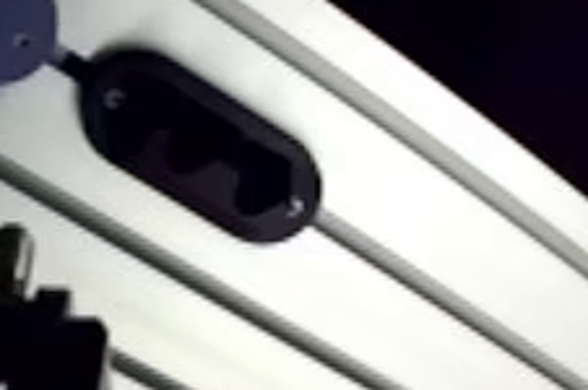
The range from the camera to the black oval fixture near <175, 133> is 35 cm.
Based on the photo, the length of the black oval fixture near <175, 133> is estimated at 11 cm.
The width of the black oval fixture near <175, 133> is 4 cm.
